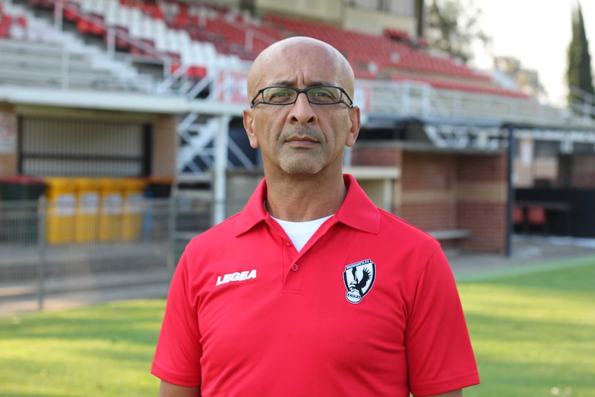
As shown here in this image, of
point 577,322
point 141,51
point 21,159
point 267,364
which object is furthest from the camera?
point 141,51

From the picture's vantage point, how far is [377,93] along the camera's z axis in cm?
2234

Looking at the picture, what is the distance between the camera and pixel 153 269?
13.1 meters

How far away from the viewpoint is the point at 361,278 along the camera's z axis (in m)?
2.32

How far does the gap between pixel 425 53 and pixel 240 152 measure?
616 inches

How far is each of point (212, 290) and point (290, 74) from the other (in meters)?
0.70

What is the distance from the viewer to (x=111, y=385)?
21.5 feet

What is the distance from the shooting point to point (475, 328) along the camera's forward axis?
30.5 ft

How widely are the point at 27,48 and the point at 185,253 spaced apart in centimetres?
1499

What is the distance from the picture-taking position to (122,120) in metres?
18.4

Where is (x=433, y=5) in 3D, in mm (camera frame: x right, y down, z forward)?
(11104, -15766, 64625)

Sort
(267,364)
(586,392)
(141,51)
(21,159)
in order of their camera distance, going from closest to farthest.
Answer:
(267,364) → (586,392) → (21,159) → (141,51)

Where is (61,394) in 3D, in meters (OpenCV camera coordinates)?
(-1.88, 1.56, 6.29)

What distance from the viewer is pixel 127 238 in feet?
41.1

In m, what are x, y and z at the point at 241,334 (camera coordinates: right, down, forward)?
(-0.16, 0.40, 2.33)

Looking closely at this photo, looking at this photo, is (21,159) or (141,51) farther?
(141,51)

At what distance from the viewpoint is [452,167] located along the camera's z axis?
64.7 ft

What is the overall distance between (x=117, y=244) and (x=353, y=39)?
2059cm

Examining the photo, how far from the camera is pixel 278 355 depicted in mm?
2287

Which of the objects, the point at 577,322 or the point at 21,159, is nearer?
the point at 577,322

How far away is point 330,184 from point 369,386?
2.09 feet

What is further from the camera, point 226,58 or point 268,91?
point 226,58

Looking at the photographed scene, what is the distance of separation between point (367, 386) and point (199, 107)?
14.3 metres
